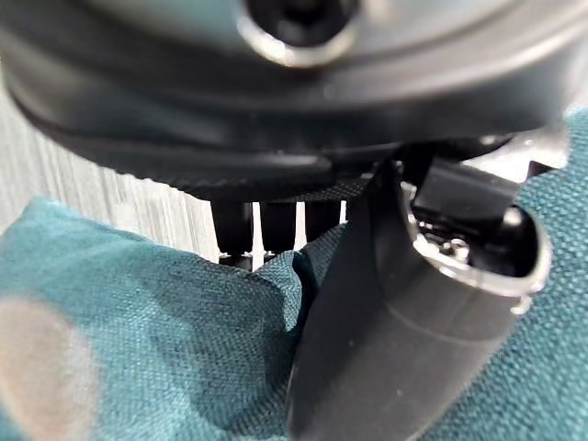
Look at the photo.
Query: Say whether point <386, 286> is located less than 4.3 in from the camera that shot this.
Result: yes
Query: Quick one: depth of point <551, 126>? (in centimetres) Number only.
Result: 6.4
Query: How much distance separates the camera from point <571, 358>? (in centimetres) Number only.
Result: 6.8
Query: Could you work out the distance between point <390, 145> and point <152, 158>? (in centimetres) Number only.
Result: 5.1
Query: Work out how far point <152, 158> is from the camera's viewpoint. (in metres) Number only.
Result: 0.059
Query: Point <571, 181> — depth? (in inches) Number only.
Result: 3.1
